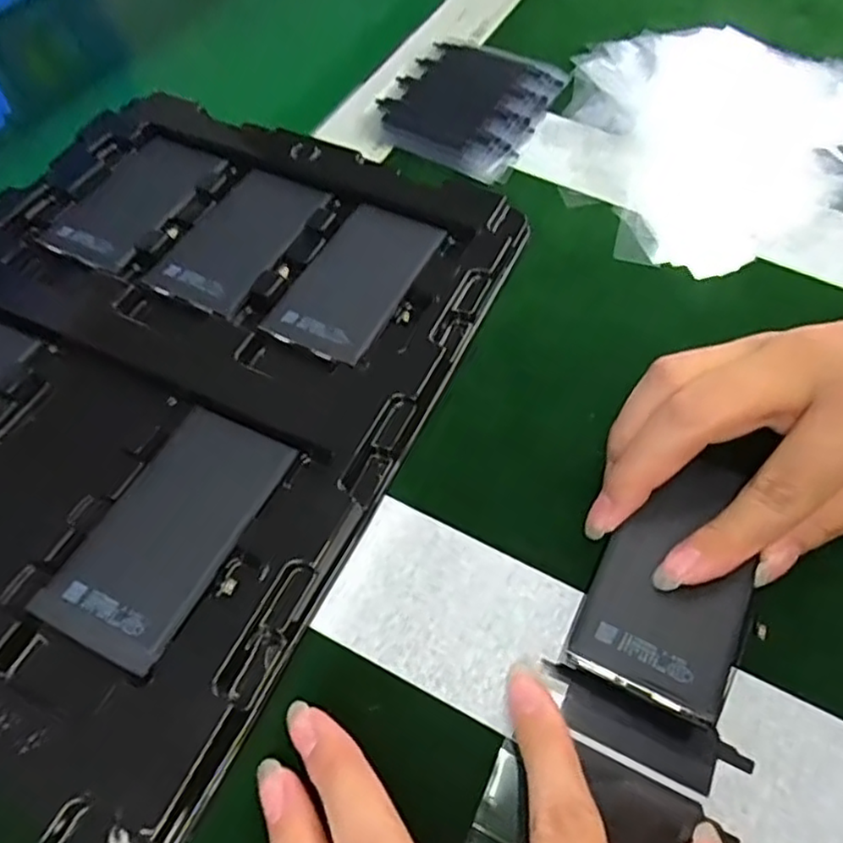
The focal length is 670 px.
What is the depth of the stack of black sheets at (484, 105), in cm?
34.5
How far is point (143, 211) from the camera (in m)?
0.298
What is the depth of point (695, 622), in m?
0.207
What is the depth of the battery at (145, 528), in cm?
21.8
